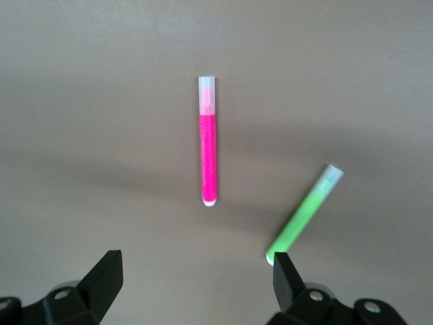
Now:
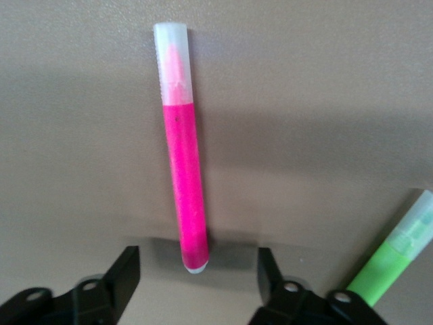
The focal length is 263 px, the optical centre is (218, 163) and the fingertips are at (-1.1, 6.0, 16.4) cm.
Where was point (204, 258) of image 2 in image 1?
[214, 196]
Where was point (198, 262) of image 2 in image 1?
[211, 197]
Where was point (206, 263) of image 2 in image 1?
[215, 200]
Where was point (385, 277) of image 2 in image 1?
[310, 209]
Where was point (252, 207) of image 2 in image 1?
[241, 171]
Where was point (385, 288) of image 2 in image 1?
[310, 215]
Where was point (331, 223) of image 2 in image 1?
[283, 181]
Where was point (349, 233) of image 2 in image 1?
[292, 186]
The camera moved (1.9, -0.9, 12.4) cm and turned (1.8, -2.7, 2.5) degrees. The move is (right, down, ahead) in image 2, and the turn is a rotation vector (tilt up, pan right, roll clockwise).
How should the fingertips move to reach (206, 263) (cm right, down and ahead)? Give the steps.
Match in image 1: (215, 200)
Lens distortion: small
Without the rotation = (215, 200) rotated by (-1.8, 2.7, -2.5) degrees = (229, 208)
Shift in y = 208 - 263 = -55 px
Pixels from centre = 208 - 163 = 45 px
Depth = (focal length * move down - pixels from centre * move ahead) / shift = (263 * (-0.9) - 45 * 12.4) / (-55) = (-236.7 - 558) / (-55) = -794.7 / (-55) = 14.4 cm
Right of the camera = (x - centre x) * depth / focal length = (206 - 218) * 14.4 / 263 = -0.7 cm
Down from the camera = (y - centre y) * depth / focal length = (263 - 163) * 14.4 / 263 = 5.5 cm
Offset = (right, down, depth) - fingertips = (-0.7, 5.5, 14.4) - (-1.1, 6.0, 16.4) = (0.4, -0.5, -2.0) cm
Between the fingers? yes
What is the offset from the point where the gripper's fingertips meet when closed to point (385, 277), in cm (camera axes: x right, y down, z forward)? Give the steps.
Match in image 1: (310, 209)
Lens distortion: small
Without the rotation = (310, 209) rotated by (-1.8, 2.7, -2.5) degrees = (327, 214)
Shift in y = 214 - 277 = -63 px
Pixels from centre = 214 - 163 = 51 px
Depth = (focal length * move down - pixels from centre * move ahead) / shift = (263 * (-0.9) - 51 * 12.4) / (-63) = (-236.7 - 632.4) / (-63) = -869.1 / (-63) = 13.8 cm
Right of the camera ~ 8.9 cm
Down from the camera ~ 6.1 cm
Offset = (right, down, depth) - fingertips = (8.9, 6.1, 13.8) - (-1.1, 6.0, 16.4) = (10.0, 0.1, -2.6) cm
Between the fingers? no
